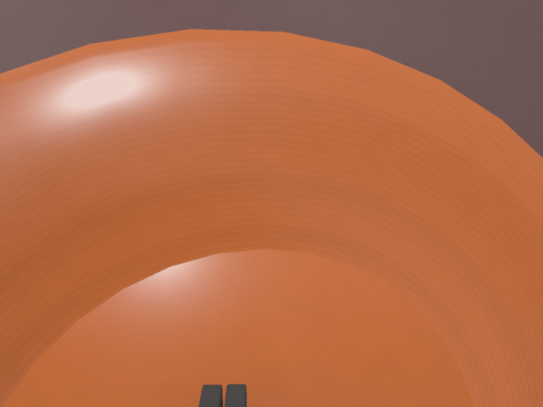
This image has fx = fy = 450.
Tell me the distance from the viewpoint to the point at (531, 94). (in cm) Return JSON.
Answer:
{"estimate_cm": 15.2}
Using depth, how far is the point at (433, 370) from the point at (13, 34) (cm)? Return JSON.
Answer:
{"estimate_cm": 14.8}
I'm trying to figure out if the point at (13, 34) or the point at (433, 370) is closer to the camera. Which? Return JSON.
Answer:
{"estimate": "point at (13, 34)"}
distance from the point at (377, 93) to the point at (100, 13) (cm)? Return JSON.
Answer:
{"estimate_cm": 7.4}
